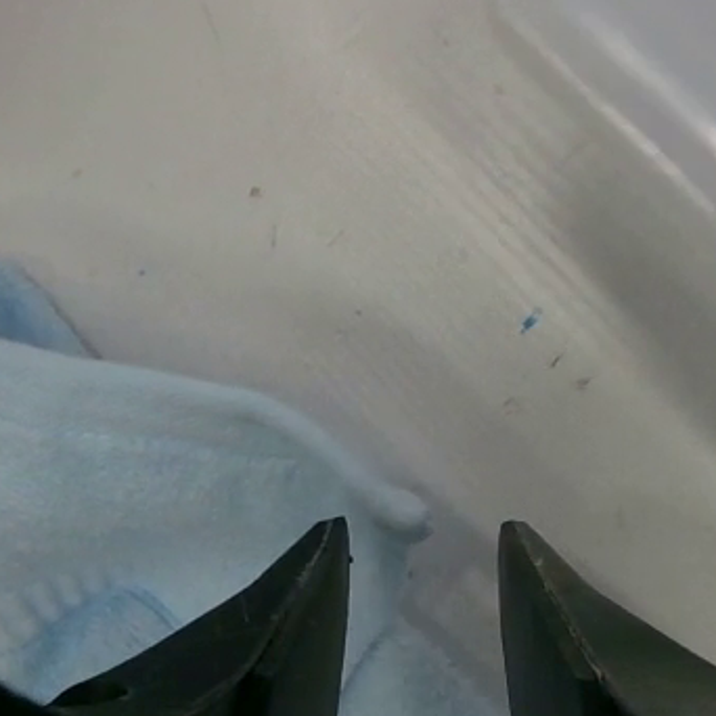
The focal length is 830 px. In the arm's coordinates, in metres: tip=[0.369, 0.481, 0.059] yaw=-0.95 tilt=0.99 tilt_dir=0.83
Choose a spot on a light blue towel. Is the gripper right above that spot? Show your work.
Light blue towel: at (24, 507)
Where the gripper would land: (475, 534)
Offset right in the picture ~ -0.083 m
Offset up in the picture ~ 0.006 m
Picture right, in the arm's axes = (cos(yaw), sin(yaw)) = (cos(-0.95), sin(-0.95)) = (0.582, -0.813)
Picture up, in the arm's axes = (-sin(yaw), cos(yaw)) = (0.813, 0.582)
Move = offset right * picture right + offset up * picture up = -0.083 * (0.582, -0.813) + 0.006 * (0.813, 0.582) = (-0.043, 0.071) m
New position = tip + move = (0.369, 0.481) + (-0.043, 0.071) = (0.326, 0.552) m
Distance to move = sqrt((-0.043)**2 + 0.071**2) = 0.083 m
Lined up (within 0.02 m)? 0.083 >= 0.02, so no
